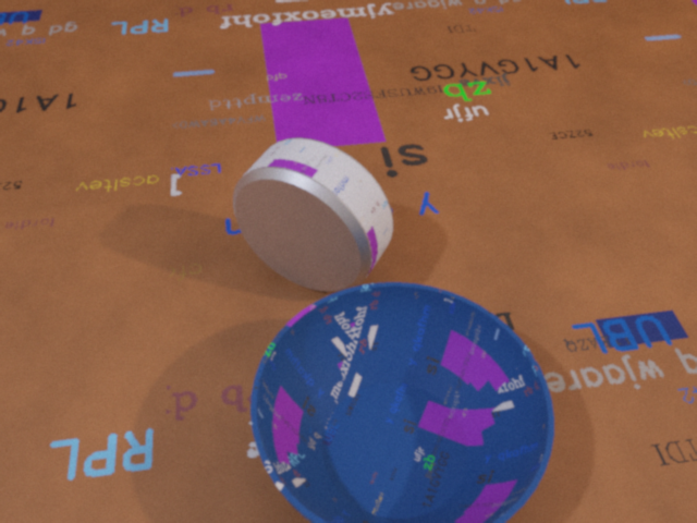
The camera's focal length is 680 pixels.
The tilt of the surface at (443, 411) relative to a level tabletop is 1 degree.
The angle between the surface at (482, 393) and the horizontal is 52 degrees.
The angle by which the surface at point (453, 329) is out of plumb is 27 degrees.
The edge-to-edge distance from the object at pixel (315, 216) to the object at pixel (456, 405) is 1.8 cm.
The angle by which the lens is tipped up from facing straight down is 42 degrees.
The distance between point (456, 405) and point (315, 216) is 11.8 cm.
